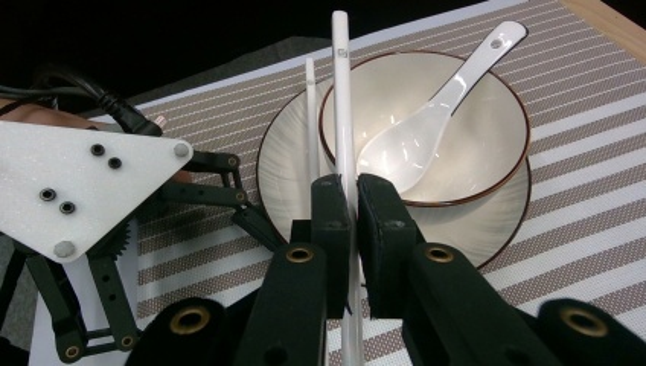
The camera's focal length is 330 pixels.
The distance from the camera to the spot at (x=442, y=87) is 8.2 inches.
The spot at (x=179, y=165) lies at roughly 5.2 inches from the camera.
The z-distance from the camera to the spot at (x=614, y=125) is 10.1 inches.
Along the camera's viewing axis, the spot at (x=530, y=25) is 13.0 inches out.
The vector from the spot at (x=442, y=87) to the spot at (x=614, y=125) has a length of 6.3 inches.
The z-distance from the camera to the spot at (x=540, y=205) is 9.0 inches.
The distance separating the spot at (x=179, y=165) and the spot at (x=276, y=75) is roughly 8.5 inches.
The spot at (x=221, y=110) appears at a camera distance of 12.0 inches.
